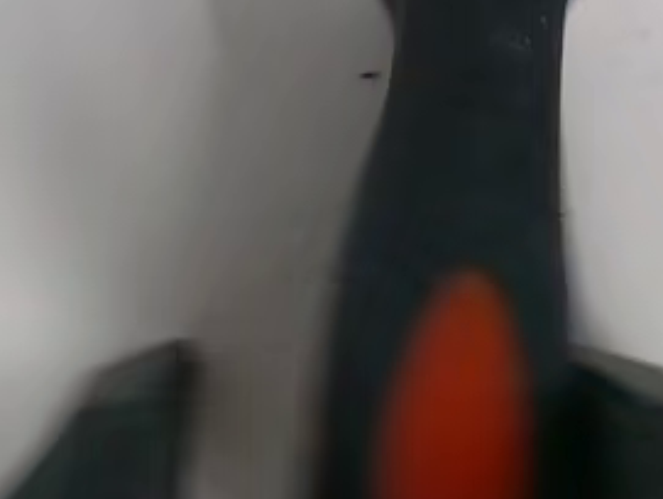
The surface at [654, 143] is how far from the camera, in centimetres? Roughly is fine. 11 centimetres.
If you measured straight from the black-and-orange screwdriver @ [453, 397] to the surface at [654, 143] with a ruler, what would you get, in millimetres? 42 millimetres.
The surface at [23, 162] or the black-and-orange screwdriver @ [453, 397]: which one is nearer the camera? The black-and-orange screwdriver @ [453, 397].
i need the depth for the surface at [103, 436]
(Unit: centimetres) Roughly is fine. 8 centimetres.
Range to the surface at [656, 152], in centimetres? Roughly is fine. 11 centimetres.
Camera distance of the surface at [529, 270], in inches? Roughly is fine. 4 inches.
